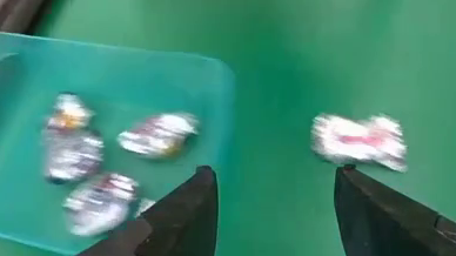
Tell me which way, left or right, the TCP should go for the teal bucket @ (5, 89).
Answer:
I'd say left.
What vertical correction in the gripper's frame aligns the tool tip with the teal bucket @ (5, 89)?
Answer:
Go 2.1 cm down.
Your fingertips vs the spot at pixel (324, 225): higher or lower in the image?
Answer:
The fingertips are higher in the image.
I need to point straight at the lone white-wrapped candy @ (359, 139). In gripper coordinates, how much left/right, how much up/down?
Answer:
You'd move 6.7 cm right and 4.6 cm down.
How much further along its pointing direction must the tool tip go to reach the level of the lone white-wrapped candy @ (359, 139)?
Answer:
Approx. 13.7 cm.
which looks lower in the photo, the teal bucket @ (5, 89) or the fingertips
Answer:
The fingertips are lower in the photo.
